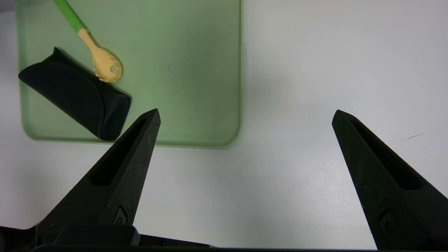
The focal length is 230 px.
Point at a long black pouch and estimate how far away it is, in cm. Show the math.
Location: (95, 104)
Edges: (34, 64), (123, 123)
Apparent size = √((123 − 34)² + (123 − 64)²) = 107 px
Physical size ≈ 16.2 cm
Distance from the camera = focal length × physical size / apparent size = 230 × 16.2 / 107 = 34.8 cm
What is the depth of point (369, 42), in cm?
26.8
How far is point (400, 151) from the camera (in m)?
0.266
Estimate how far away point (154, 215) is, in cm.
34.7
